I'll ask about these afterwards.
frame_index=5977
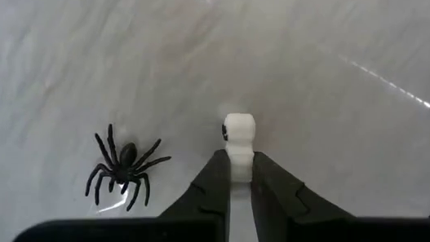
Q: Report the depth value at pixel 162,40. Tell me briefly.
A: It's roughly 9.1 centimetres from the lens.
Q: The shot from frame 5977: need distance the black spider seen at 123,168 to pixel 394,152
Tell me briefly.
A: approx 12.8 centimetres
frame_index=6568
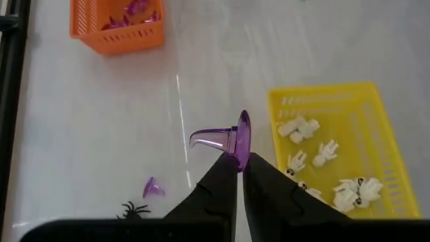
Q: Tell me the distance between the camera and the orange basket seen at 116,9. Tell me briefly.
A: Maybe 38.2 centimetres.
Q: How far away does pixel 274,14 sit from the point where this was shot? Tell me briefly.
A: 37.2 centimetres.
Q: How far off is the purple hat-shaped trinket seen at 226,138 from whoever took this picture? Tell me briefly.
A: Maybe 10.1 centimetres.
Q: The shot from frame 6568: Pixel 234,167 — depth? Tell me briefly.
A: Estimated at 9.0 centimetres.
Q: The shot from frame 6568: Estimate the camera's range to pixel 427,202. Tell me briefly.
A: Roughly 27.4 centimetres from the viewpoint.
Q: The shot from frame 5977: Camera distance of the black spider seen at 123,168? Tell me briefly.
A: About 10.2 centimetres from the camera.
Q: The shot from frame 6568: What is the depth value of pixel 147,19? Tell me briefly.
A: That's 37.3 centimetres.
